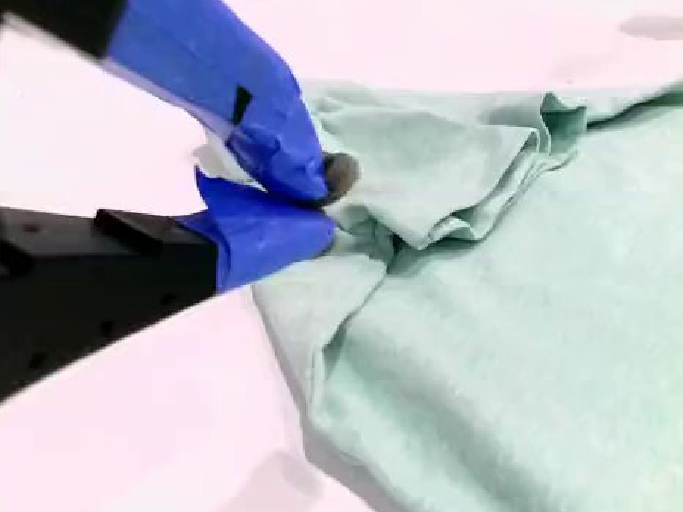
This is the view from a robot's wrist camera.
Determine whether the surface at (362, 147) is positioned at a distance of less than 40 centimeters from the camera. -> yes
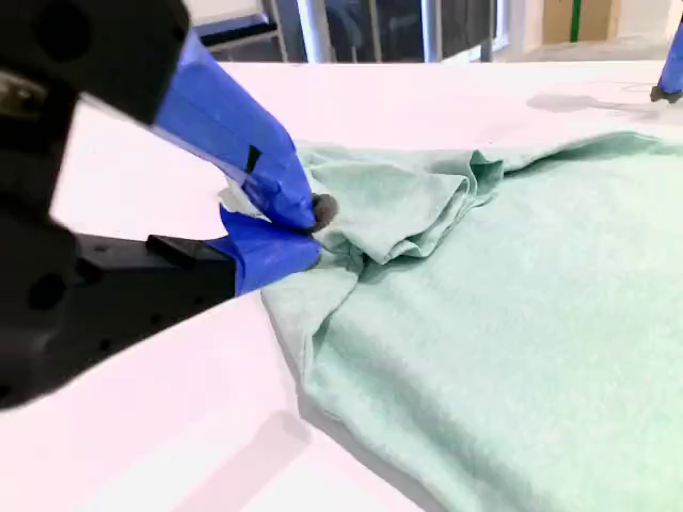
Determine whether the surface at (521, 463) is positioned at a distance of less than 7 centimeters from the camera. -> no
